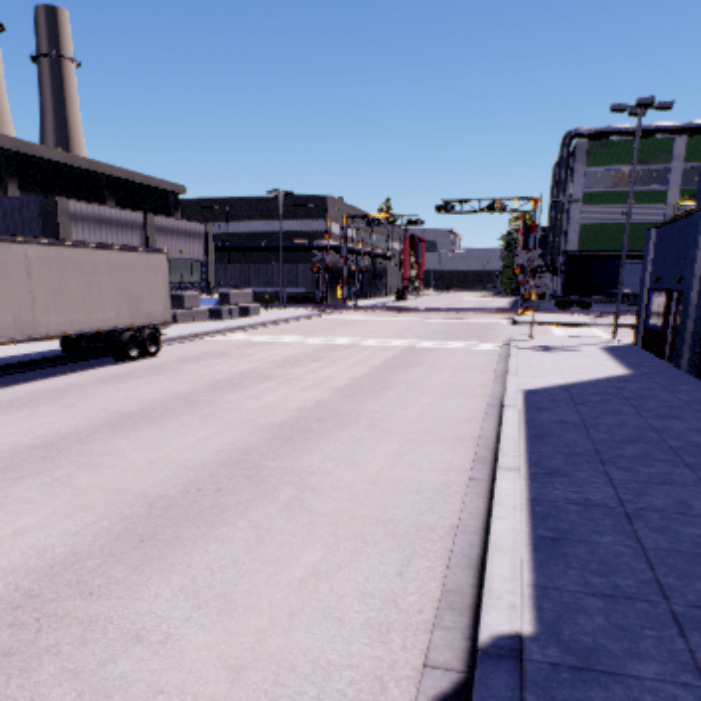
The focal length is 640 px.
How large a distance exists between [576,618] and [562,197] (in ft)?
195

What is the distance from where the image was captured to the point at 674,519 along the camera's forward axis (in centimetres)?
745

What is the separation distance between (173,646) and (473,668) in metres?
2.47

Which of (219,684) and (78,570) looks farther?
(78,570)

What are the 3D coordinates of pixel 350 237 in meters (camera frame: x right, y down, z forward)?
(-0.09, -12.74, 77.81)

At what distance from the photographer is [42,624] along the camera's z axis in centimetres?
530

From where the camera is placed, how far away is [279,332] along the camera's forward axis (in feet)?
120

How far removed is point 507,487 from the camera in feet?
27.8

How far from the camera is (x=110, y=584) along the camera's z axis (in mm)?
6067

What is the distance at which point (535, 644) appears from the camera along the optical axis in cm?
469

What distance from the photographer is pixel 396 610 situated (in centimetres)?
567

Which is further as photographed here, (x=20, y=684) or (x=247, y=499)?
(x=247, y=499)

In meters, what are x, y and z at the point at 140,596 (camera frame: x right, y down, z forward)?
(-2.05, 2.40, 5.83)

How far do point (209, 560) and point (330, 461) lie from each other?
163 inches

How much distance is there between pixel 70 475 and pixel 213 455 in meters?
2.34

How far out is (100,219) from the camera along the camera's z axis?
35.4 meters

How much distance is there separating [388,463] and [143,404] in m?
7.47

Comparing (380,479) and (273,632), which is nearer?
(273,632)

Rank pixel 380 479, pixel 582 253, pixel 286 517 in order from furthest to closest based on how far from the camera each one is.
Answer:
1. pixel 582 253
2. pixel 380 479
3. pixel 286 517

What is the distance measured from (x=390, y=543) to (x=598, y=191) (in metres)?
60.3

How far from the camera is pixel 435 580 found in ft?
20.6

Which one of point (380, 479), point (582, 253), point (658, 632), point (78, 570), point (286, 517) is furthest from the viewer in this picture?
point (582, 253)

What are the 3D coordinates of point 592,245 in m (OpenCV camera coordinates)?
(22.37, -9.23, 61.51)
